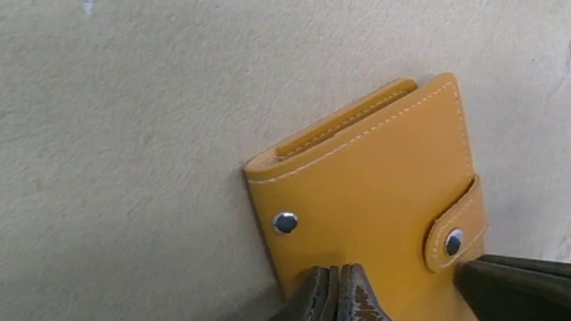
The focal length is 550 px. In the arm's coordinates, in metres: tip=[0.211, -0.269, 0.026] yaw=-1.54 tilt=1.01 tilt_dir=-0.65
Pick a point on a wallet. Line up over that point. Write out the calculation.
Wallet: at (365, 185)
Going straight down, the gripper lands at: (295, 264)
Offset right in the picture ≈ 0.013 m
Offset up in the picture ≈ 0.024 m
Picture right, in the arm's axes = (cos(yaw), sin(yaw)) = (cos(-1.54), sin(-1.54)) = (0.031, -1.000)
Picture up, in the arm's axes = (-sin(yaw), cos(yaw)) = (1.000, 0.031)
Move = offset right · picture right + offset up · picture up = 0.013 · (0.031, -1.000) + 0.024 · (1.000, 0.031) = (0.024, -0.012) m
New position = tip + move = (0.211, -0.269) + (0.024, -0.012) = (0.235, -0.281) m
Length of the move = √(0.024² + (-0.012)²) = 0.027 m
Lined up to begin with (within 0.02 m)? 0.027 ≥ 0.02, so no
